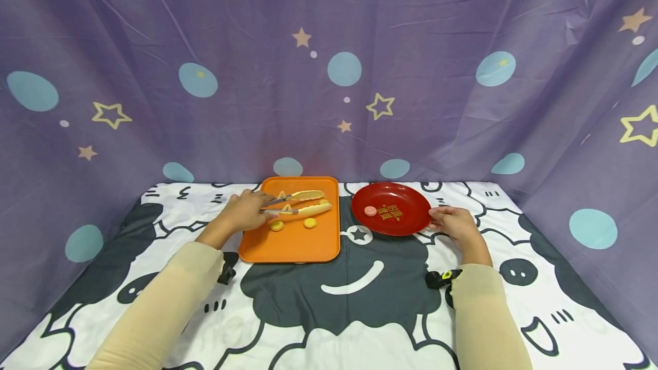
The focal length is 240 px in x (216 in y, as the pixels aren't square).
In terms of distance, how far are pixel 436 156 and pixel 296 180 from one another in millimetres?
396

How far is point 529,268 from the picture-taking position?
50.3cm

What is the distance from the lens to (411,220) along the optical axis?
0.60 metres

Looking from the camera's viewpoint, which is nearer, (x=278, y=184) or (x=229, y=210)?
(x=229, y=210)

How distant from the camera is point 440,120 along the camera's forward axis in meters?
0.60

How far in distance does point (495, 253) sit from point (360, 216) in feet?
1.01

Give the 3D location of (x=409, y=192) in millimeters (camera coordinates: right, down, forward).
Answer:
(192, 22, 638)

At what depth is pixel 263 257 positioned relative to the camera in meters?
0.52

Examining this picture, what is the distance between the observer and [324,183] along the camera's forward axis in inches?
28.02

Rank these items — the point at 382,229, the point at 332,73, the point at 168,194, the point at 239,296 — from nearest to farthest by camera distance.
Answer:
the point at 239,296, the point at 332,73, the point at 382,229, the point at 168,194

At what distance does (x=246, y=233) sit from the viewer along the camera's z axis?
1.870ft

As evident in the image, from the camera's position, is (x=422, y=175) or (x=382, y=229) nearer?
(x=382, y=229)

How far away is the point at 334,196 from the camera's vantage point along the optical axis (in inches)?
26.32

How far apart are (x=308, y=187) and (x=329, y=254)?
0.24 meters

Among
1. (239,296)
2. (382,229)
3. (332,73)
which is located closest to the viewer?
(239,296)

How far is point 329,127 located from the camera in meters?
0.61

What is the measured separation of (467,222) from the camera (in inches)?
19.89

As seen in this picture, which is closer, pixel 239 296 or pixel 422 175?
pixel 239 296

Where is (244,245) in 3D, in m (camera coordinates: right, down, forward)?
(-0.202, 0.148, 0.544)

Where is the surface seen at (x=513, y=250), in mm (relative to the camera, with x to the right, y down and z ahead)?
(395, 161, 544)

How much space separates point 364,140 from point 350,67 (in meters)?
0.19

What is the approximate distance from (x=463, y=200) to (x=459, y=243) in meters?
0.21

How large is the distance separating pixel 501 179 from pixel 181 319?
83.1 centimetres
